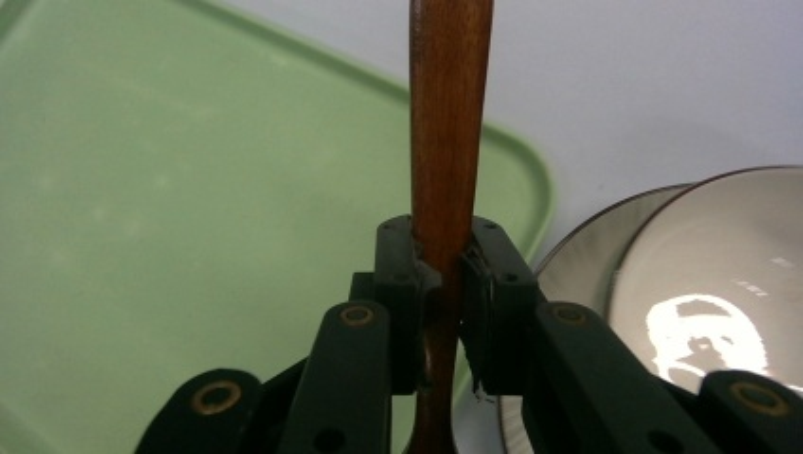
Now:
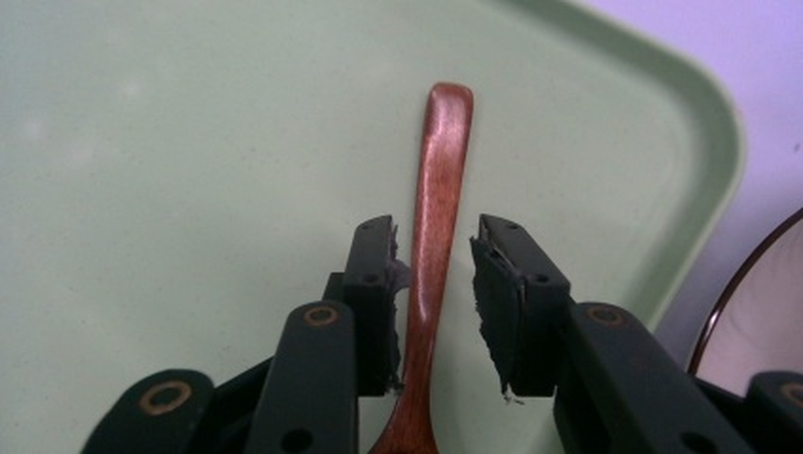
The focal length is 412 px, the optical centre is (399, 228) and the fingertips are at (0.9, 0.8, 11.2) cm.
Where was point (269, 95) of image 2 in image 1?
[254, 178]
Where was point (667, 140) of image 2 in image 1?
[516, 189]
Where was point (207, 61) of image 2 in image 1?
[211, 159]
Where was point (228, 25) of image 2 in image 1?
[224, 133]
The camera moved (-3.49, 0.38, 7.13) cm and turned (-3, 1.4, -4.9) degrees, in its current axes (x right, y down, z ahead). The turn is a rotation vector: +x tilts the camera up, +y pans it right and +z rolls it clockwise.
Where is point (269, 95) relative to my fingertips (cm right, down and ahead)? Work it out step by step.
Match in image 1: (254, 178)
Lens distortion: small
With the camera's turn undone = (254, 178) rotated by (3, -1.4, 4.9) degrees = (247, 143)
Parallax in y = 143 - 95 = 48 px
Pixels from centre = 143 - 228 = -85 px
Depth = (focal length · move down - pixels from centre · move ahead) / parallax = (412 · 0.38 - (-85) · 7.13) / 48 = (156.56 - (-606.05)) / 48 = 762.61 / 48 = 15.9 cm
Right of the camera = (x - centre x) · depth / focal length = (269 - 399) · 15.9 / 412 = -5.0 cm
Down from the camera = (y - centre y) · depth / focal length = (95 - 228) · 15.9 / 412 = -5.1 cm
From the fingertips = (right, down, depth) - fingertips = (-5.0, -5.1, 15.9) - (0.9, 0.8, 11.2) = (-5.9, -5.9, 4.7) cm
If I closed now, would that point be between the fingertips? no
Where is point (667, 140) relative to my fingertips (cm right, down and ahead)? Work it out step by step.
Match in image 1: (516, 189)
Lens distortion: small
With the camera's turn undone = (516, 189) rotated by (3, -1.4, 4.9) degrees = (510, 177)
Parallax in x = 510 - 667 = -157 px
Pixels from centre = 510 - 399 = 111 px
Depth = (focal length · move right - pixels from centre · move ahead) / parallax = (412 · (-3.49) - 111 · 7.13) / (-157) = (-1437.88 - 791.43) / (-157) = -2229.31 / (-157) = 14.2 cm
Right of the camera = (x - centre x) · depth / focal length = (667 - 399) · 14.2 / 412 = 9.2 cm
Down from the camera = (y - centre y) · depth / focal length = (140 - 228) · 14.2 / 412 = -3.0 cm
From the fingertips = (right, down, depth) - fingertips = (9.2, -3.0, 14.2) - (0.9, 0.8, 11.2) = (8.3, -3.8, 3.0) cm
If I closed now, would that point be between the fingertips? no
